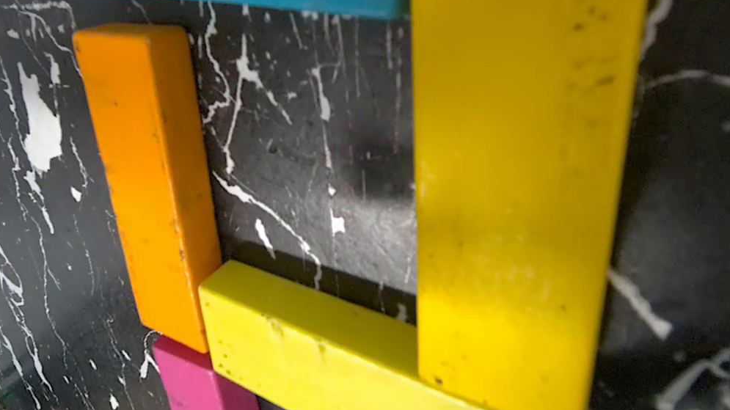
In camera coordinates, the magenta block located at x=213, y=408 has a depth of 15.3 cm.
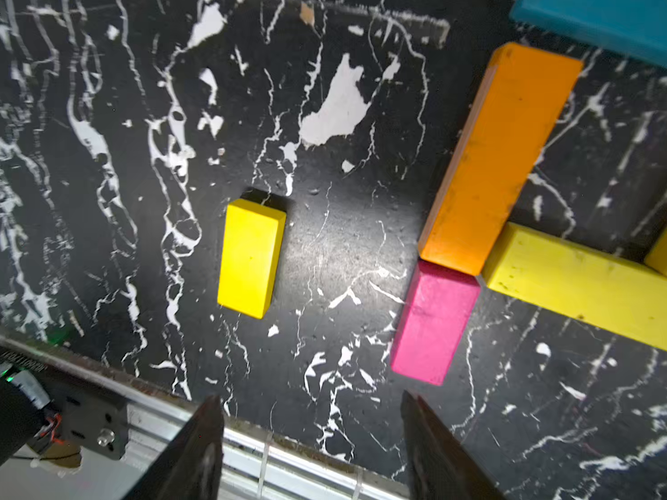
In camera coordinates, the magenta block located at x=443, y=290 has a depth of 14.9 cm.
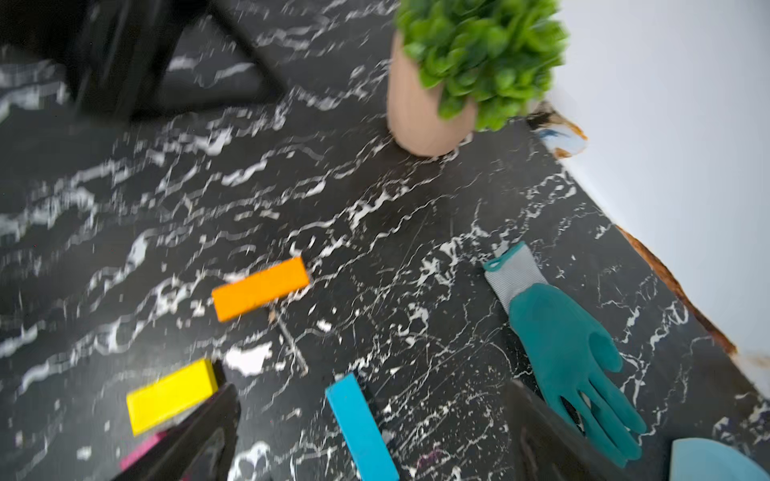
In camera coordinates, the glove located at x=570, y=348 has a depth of 29.0 cm.
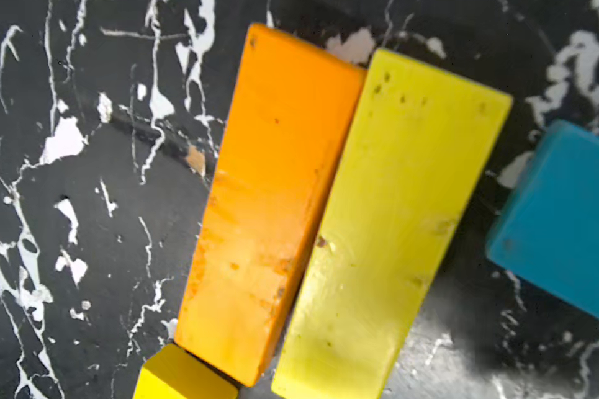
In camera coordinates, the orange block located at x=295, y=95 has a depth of 9.5 cm.
